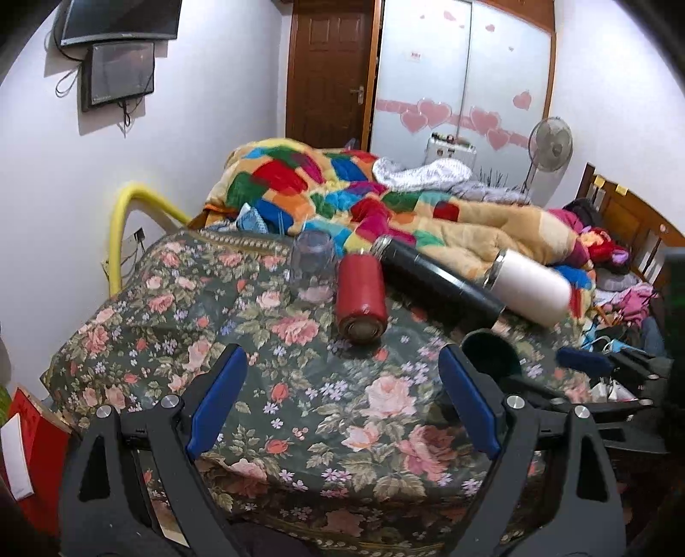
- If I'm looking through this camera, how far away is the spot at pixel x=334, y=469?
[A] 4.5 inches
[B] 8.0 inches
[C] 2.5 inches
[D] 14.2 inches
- [B] 8.0 inches
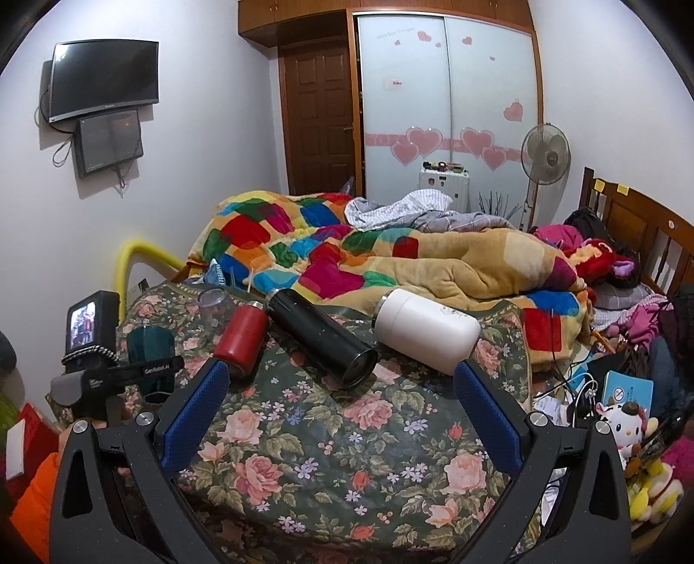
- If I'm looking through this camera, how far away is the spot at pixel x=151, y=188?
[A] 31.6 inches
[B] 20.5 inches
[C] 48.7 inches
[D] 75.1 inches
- [C] 48.7 inches
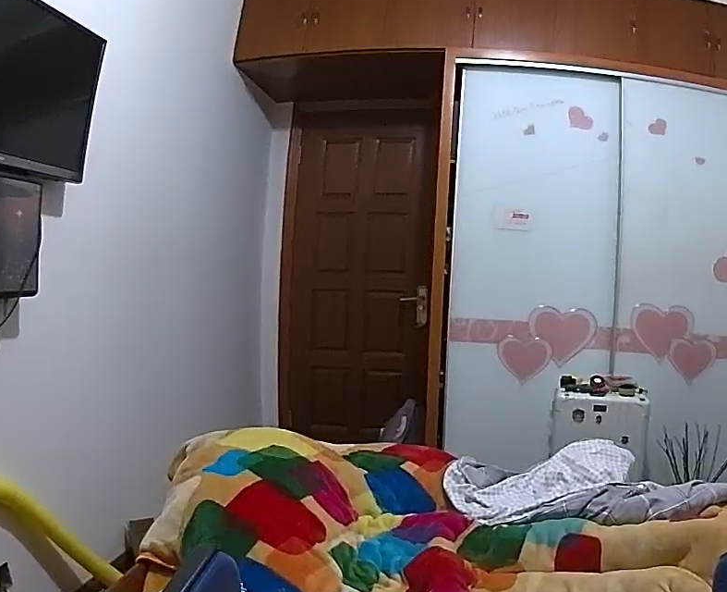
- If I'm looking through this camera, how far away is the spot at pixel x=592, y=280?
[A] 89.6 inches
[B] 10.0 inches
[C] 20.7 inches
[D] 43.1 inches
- [A] 89.6 inches
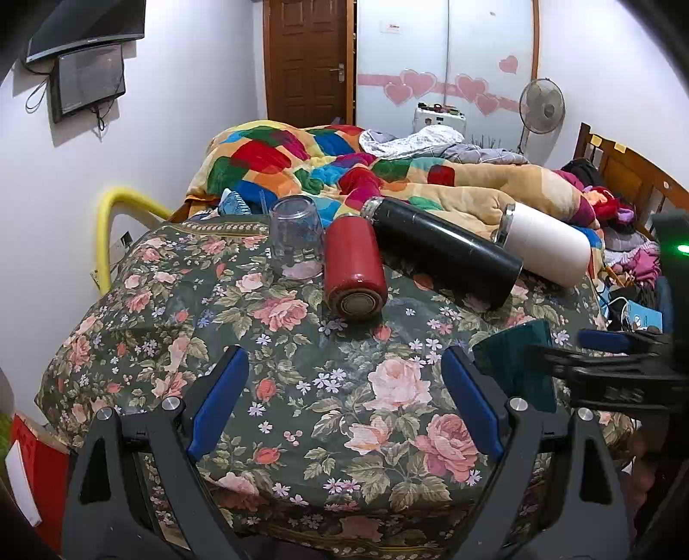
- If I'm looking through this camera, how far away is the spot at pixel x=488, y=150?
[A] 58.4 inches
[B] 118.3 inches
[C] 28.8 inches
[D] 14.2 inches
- [C] 28.8 inches
